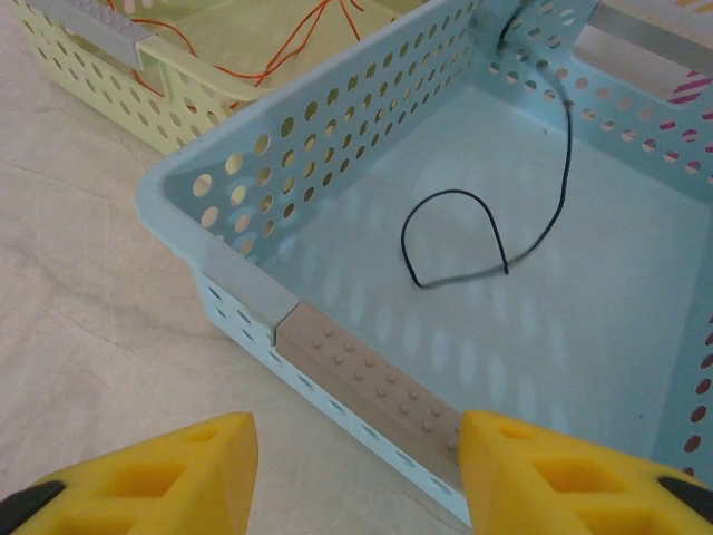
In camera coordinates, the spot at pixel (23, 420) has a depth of 6 inches.
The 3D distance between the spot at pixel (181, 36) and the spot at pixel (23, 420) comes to 11 inches.
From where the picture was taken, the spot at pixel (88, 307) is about 8 inches away.
